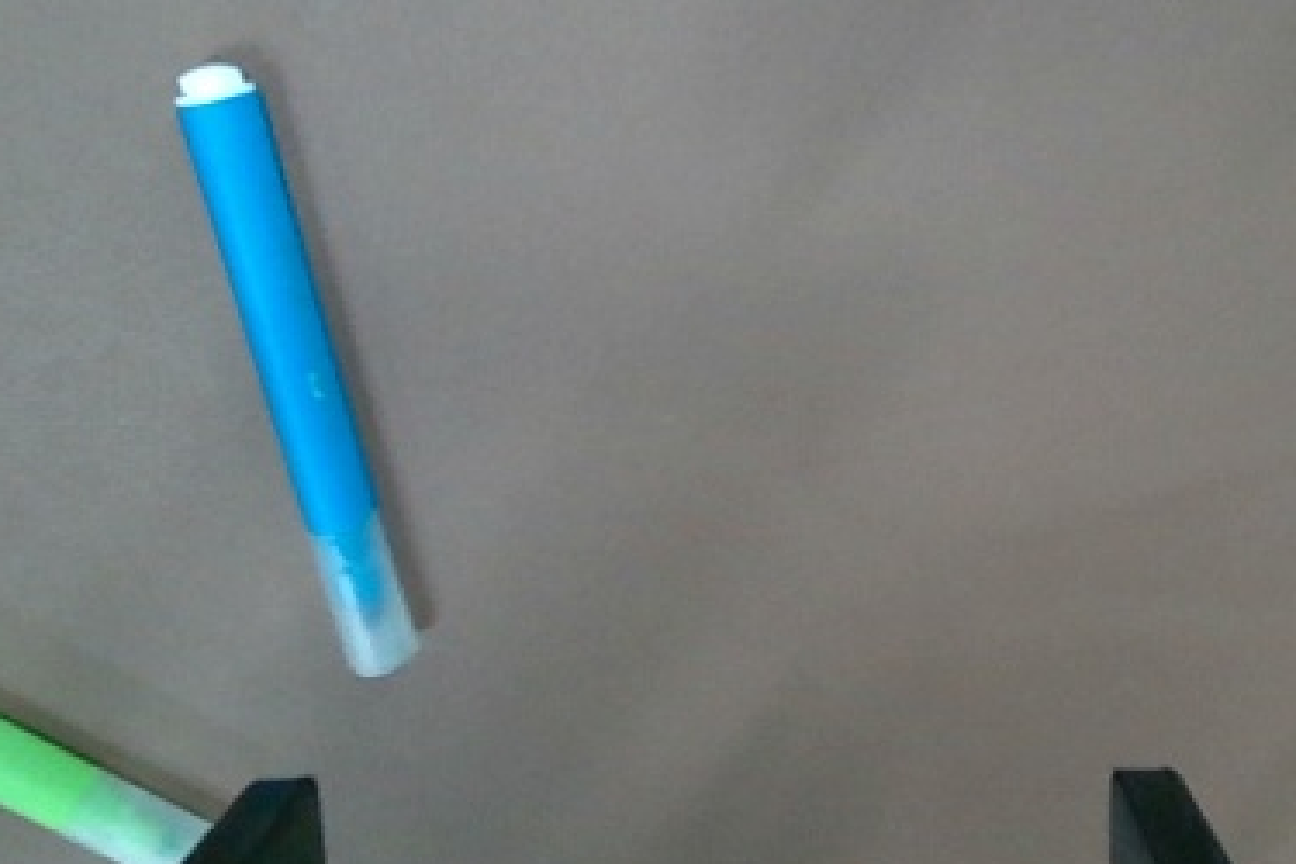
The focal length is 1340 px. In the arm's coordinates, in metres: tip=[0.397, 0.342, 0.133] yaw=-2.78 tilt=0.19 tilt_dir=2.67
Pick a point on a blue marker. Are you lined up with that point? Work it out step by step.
Blue marker: pixel (219, 105)
Spot straight below the gripper: (670, 420)
Gap right in the picture ≈ -0.084 m
Gap up in the picture ≈ 0.074 m
Picture right, in the arm's axes = (cos(yaw), sin(yaw)) = (cos(-2.78), sin(-2.78)) = (-0.935, -0.354)
Picture up, in the arm's axes = (-sin(yaw), cos(yaw)) = (0.354, -0.935)
Move = gap right × picture right + gap up × picture up = -0.084 × (-0.935, -0.354) + 0.074 × (0.354, -0.935) = (0.105, -0.039) m
New position = tip + move = (0.397, 0.342) + (0.105, -0.039) = (0.502, 0.303) m
Length of the move = √(0.105² + (-0.039)²) = 0.112 m
Lined up (within 0.02 m)? 0.112 ≥ 0.02, so no
